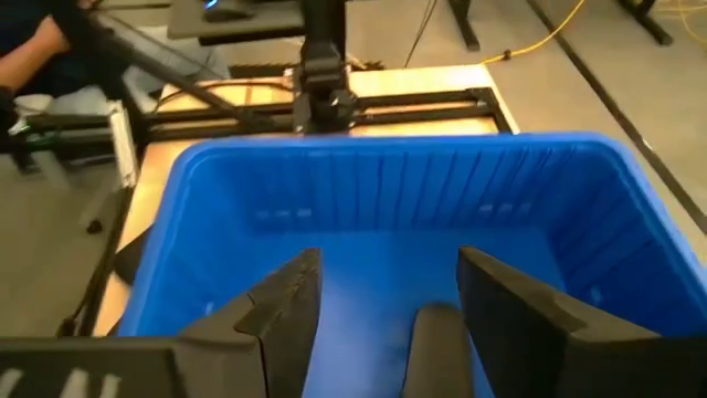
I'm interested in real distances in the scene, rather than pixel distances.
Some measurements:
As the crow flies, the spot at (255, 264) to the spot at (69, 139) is 48.2 cm.
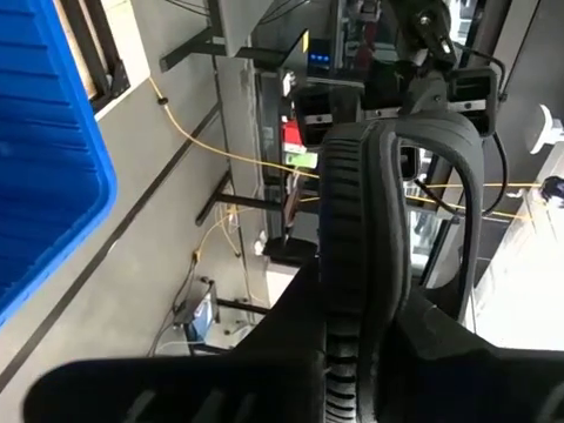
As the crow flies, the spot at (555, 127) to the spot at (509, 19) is 165.2 cm.
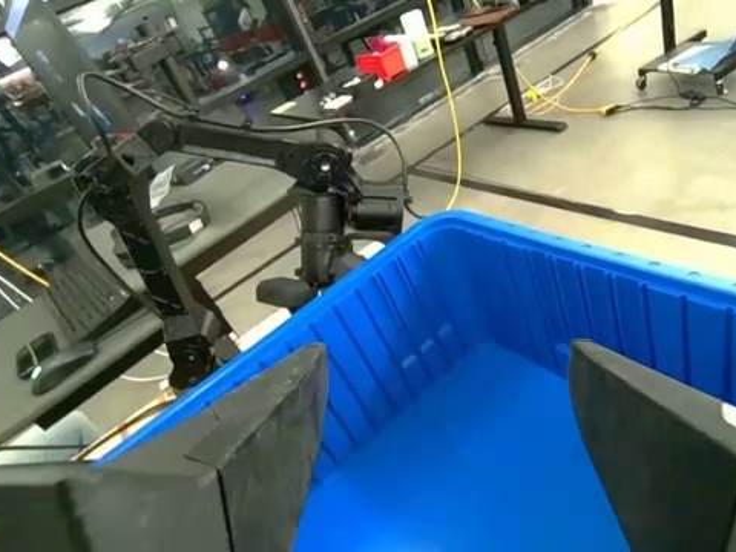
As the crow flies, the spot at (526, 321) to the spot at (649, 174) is 231.1 cm.
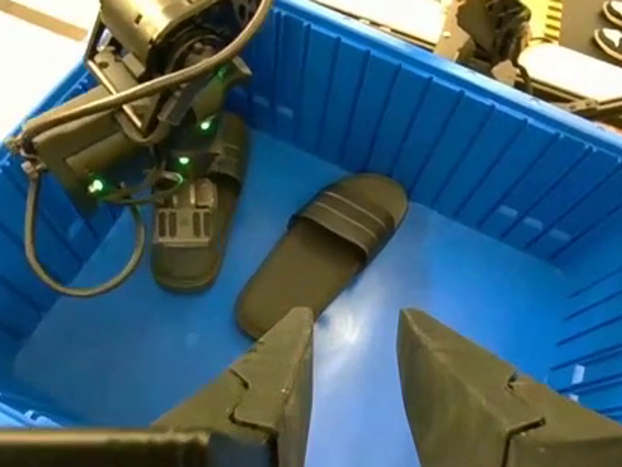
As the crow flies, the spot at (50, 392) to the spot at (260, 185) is 31.3 cm.
